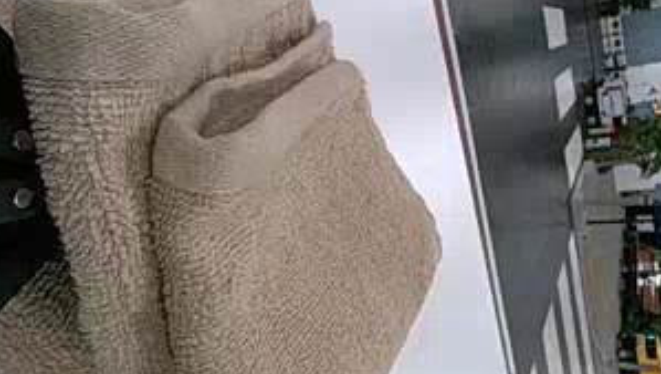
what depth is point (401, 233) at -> approx. 23.2 cm
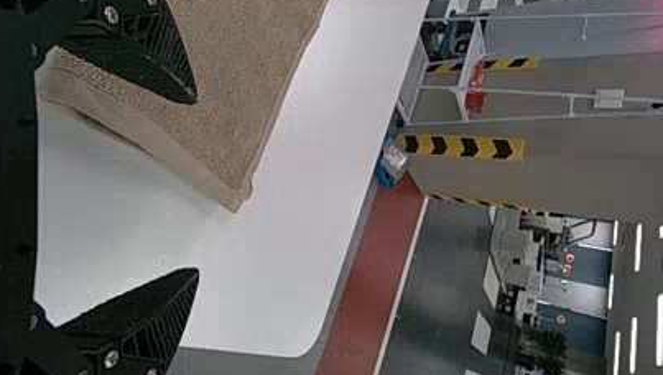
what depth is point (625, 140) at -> approx. 175.6 cm
